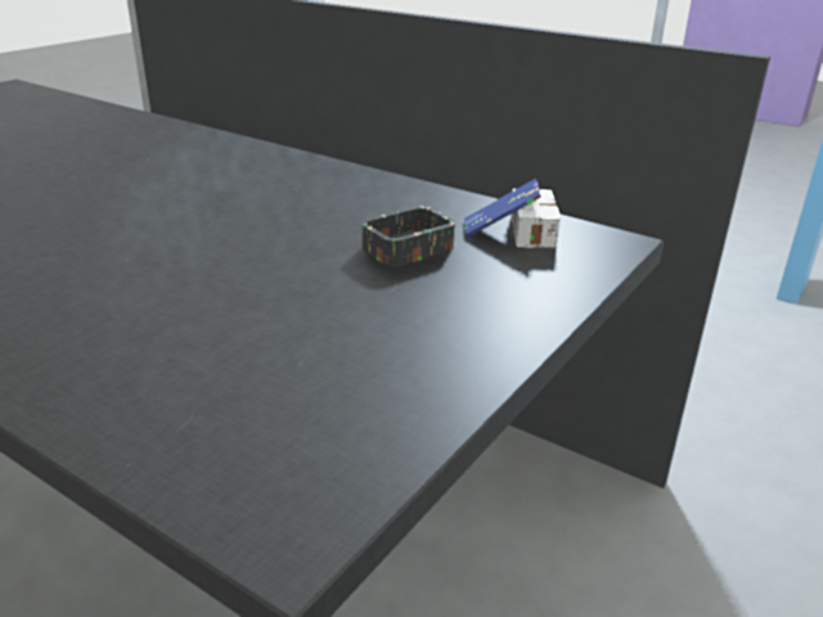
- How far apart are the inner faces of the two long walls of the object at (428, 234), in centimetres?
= 5.7
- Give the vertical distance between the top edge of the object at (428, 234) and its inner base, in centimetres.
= 2.5
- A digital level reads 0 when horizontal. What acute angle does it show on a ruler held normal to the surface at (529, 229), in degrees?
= 0
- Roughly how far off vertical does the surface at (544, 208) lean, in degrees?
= 90
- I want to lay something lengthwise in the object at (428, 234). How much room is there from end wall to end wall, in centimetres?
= 8.3
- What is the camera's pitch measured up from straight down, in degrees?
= 61
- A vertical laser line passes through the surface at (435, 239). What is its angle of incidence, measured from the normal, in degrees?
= 90
